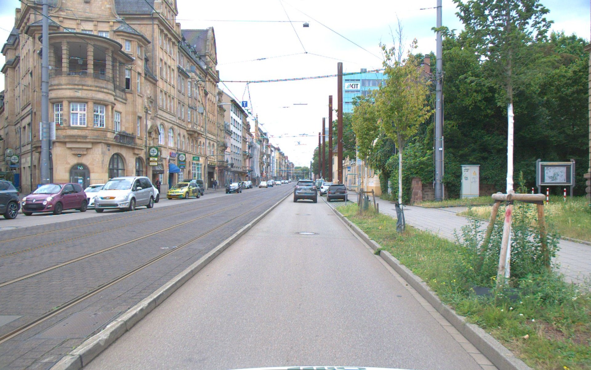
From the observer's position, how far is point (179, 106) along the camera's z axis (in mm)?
66930

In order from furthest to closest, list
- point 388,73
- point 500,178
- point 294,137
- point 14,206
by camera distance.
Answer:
1. point 294,137
2. point 500,178
3. point 14,206
4. point 388,73

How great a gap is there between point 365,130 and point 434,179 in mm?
11238

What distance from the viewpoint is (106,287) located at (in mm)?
6931

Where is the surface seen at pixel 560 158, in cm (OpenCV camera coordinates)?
(1586, -139, 3037)

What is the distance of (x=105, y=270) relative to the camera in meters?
8.07

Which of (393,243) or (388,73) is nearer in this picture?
(393,243)

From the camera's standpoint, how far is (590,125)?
20841 mm

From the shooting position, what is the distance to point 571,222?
44.2 ft

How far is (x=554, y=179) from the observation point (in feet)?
91.4

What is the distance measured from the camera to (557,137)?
29.3 meters

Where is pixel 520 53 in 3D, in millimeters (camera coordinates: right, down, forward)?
(2809, -1557, 6334)

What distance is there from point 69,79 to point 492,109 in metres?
31.3

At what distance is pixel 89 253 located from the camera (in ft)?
32.9

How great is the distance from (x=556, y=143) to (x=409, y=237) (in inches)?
812

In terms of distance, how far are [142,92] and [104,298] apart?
4573cm

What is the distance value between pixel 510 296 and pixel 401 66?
8.91 meters

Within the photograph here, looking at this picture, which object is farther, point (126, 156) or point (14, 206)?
point (126, 156)

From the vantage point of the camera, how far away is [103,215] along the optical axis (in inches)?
882

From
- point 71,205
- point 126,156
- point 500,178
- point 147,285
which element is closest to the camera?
point 147,285

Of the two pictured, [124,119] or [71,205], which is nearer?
[71,205]

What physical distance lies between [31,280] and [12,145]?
216 feet

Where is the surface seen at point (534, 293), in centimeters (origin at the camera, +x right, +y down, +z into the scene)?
(266, 120, 565)
